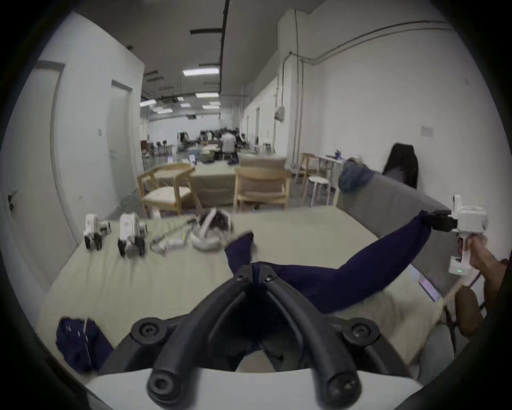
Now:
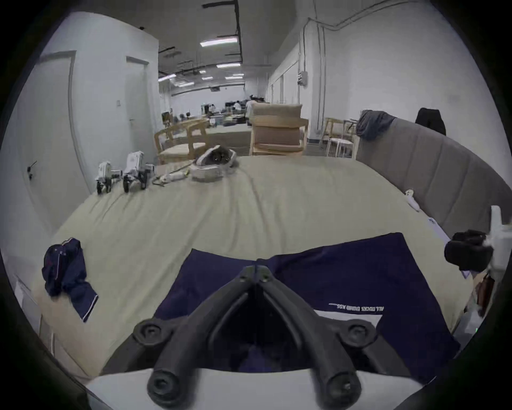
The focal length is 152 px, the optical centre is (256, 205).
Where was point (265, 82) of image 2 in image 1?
[240, 113]
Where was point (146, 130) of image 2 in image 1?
[125, 163]
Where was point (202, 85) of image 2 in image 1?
[179, 113]
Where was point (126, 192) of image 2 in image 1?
[123, 256]
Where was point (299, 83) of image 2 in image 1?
[276, 118]
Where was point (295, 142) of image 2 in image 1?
[278, 190]
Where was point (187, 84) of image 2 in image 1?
[165, 111]
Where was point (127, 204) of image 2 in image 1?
[131, 276]
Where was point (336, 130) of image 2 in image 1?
[311, 166]
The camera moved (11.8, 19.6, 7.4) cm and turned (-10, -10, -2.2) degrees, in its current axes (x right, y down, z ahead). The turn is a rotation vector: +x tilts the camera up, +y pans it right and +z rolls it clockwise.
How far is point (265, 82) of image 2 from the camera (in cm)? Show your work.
Match in image 1: (240, 113)
Lens distortion: too large to triangulate
Estimated depth ≈ 556.4 cm
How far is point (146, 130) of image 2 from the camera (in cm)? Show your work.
Match in image 1: (125, 163)
Lens distortion: too large to triangulate
Estimated depth ≈ 234.0 cm
